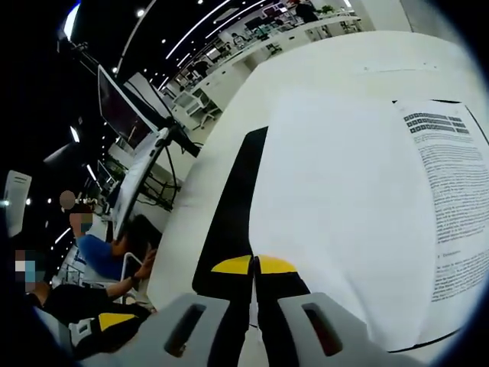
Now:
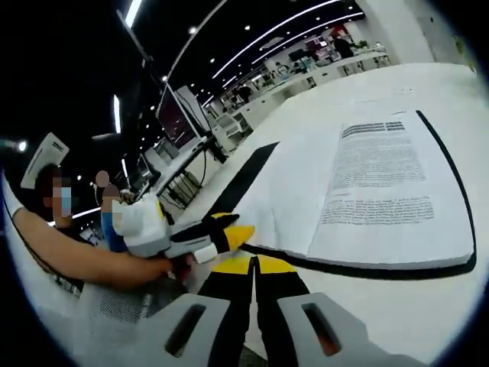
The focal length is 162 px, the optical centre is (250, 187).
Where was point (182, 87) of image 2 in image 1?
[134, 75]
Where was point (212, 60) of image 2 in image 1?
[163, 41]
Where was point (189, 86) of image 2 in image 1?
[141, 72]
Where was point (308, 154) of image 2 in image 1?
[373, 157]
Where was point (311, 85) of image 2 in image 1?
[271, 51]
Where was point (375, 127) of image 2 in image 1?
[443, 122]
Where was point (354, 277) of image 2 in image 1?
out of view
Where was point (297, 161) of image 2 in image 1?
[359, 170]
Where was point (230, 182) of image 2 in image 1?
[223, 199]
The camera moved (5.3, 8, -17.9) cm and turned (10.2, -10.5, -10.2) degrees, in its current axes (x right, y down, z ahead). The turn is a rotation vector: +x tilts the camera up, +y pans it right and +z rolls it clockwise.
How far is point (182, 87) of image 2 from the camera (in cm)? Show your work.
Match in image 1: (134, 75)
Lens distortion: too large to triangulate
Depth ≈ 398.7 cm
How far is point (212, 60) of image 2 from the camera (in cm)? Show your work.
Match in image 1: (163, 41)
Lens distortion: too large to triangulate
Depth ≈ 374.5 cm
